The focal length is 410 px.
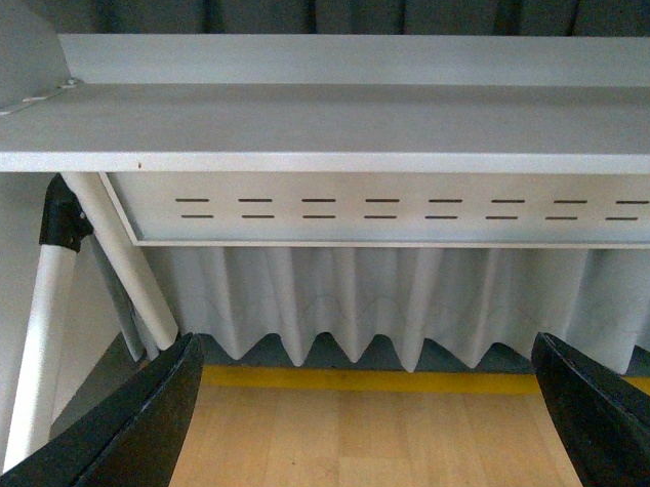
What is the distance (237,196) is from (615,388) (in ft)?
1.559

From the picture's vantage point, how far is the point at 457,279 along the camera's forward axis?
0.729 m

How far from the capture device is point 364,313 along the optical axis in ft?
2.392

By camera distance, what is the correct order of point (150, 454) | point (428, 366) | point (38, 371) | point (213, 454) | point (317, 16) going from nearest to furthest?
point (150, 454)
point (38, 371)
point (317, 16)
point (213, 454)
point (428, 366)

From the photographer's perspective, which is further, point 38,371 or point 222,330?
point 222,330

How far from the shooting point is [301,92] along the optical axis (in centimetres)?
52.7

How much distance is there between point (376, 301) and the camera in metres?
0.734

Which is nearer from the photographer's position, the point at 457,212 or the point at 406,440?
the point at 457,212

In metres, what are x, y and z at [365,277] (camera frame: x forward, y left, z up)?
(0.697, -0.069, -0.058)

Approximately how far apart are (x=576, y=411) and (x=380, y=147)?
1.003 feet

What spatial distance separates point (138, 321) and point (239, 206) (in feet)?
1.131

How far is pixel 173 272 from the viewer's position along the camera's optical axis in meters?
0.707

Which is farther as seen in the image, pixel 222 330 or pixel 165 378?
pixel 222 330

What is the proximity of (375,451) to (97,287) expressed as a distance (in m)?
0.535

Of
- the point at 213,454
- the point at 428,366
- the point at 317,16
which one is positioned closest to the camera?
the point at 317,16

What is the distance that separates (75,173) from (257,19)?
29.7cm

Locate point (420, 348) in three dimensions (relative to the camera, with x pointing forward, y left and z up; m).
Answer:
(0.736, -0.173, -0.189)

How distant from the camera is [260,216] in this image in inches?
21.35

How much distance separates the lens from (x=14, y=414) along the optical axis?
0.421 metres

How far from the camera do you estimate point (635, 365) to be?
73.1 cm

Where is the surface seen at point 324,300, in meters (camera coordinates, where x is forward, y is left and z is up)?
(0.743, 0.001, -0.104)

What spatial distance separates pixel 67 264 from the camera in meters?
0.502

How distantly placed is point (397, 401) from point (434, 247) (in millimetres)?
357
